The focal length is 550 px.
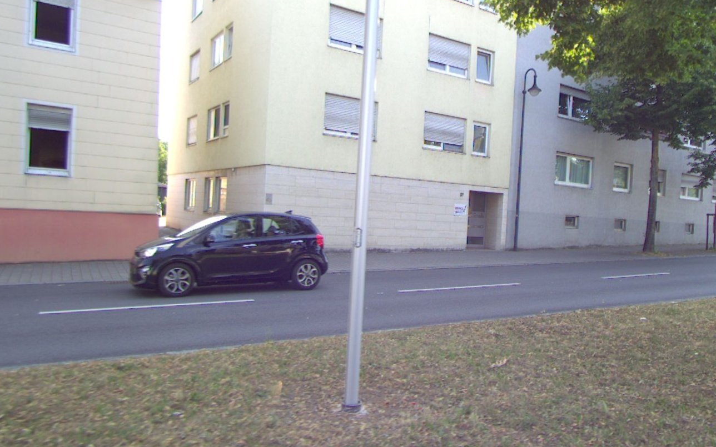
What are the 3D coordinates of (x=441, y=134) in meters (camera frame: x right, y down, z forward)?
(3.01, -3.09, 19.46)

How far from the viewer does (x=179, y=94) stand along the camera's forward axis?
2536 cm

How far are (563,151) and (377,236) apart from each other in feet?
33.4

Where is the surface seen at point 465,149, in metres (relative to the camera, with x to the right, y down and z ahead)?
(3.96, -2.65, 19.94)

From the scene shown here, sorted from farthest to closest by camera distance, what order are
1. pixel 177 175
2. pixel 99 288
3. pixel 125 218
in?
pixel 177 175, pixel 125 218, pixel 99 288

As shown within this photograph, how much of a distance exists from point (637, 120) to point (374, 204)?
11623 millimetres

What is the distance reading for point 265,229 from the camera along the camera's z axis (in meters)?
11.6

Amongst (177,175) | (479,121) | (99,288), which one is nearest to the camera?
(99,288)

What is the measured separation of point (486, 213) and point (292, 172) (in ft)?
29.4

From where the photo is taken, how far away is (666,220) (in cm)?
2771

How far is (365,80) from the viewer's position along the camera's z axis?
3.76 metres

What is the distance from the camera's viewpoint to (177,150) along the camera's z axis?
1002 inches

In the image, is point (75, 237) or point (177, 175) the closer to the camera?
point (75, 237)

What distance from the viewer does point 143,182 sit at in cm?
1456

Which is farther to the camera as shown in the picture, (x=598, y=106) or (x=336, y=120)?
(x=598, y=106)

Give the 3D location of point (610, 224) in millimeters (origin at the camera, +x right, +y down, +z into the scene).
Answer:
(12017, 61, 25189)

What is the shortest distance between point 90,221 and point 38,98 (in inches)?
117

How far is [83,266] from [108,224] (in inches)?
70.4

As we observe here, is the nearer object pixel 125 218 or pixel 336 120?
pixel 125 218

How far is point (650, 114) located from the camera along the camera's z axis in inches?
819

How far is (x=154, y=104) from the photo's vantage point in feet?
47.8

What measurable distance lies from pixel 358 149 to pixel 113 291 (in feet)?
24.6

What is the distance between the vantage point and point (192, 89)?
23485mm
